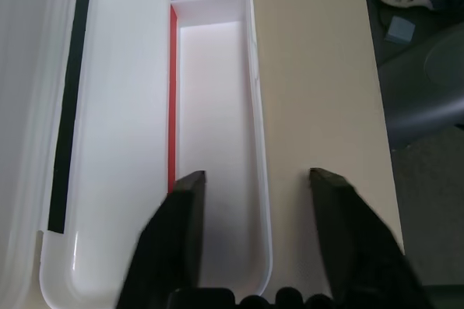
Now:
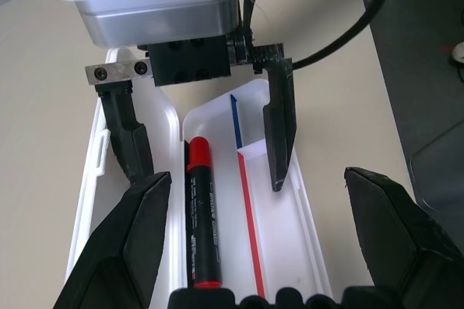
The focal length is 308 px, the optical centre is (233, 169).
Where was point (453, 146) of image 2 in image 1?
[391, 81]
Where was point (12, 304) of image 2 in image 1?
out of view
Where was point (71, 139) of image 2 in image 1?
out of view
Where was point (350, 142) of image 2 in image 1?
[311, 46]
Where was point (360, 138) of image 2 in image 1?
[325, 43]
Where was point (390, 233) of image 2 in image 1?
on the gripper
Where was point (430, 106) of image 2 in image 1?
hidden
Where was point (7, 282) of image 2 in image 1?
out of view
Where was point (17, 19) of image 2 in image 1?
out of view
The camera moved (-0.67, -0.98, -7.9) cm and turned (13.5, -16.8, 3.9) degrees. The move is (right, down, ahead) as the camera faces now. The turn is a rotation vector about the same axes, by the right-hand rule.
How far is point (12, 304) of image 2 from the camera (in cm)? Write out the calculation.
Match in image 1: out of view, so can't triangulate
Depth ≈ 25.2 cm
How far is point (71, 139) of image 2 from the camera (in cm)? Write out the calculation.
Match in image 1: out of view, so can't triangulate
Depth ≈ 34.2 cm
